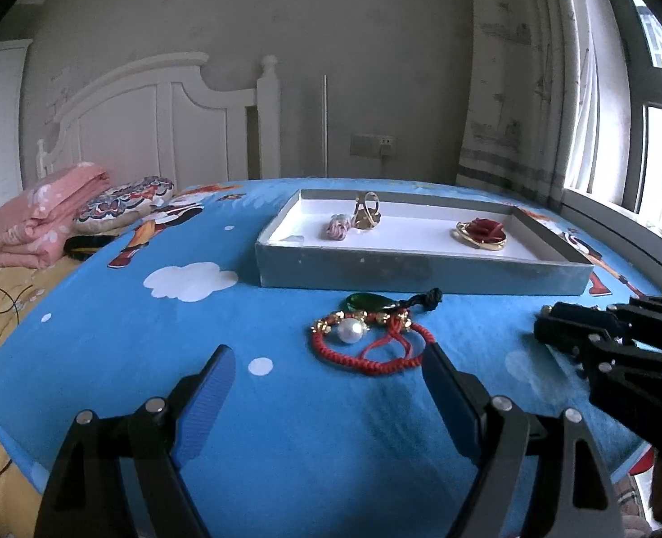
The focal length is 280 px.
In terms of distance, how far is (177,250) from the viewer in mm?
259

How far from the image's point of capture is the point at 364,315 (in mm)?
162

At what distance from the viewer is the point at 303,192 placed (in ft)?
1.090

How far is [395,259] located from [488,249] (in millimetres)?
144

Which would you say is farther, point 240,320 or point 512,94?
point 512,94

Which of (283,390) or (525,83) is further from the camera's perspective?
(525,83)

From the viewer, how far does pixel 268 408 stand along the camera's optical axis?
110 millimetres

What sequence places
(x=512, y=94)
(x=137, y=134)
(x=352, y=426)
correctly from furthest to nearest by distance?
(x=137, y=134) > (x=512, y=94) > (x=352, y=426)

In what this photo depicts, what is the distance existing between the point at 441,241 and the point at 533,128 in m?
0.621

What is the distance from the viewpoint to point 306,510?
2.72 inches

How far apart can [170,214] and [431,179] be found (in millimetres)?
950

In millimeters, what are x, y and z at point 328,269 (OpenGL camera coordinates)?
(-1, 0, -185)

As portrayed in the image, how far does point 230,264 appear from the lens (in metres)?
0.230

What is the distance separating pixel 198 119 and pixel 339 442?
1132mm

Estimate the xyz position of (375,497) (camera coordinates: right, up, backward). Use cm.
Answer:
(1.6, -8.1, -7.3)

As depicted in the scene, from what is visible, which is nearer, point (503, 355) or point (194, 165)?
point (503, 355)

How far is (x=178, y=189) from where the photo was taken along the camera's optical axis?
3.269 ft

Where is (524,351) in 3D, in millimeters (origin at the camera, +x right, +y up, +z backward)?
(118, -50, -134)

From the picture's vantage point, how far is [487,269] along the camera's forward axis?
176mm

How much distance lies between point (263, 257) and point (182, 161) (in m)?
1.033

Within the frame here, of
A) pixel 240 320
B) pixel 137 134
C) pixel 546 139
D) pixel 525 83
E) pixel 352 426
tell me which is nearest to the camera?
pixel 352 426

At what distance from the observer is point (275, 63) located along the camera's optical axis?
0.784m

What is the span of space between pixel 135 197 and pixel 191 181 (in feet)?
1.278
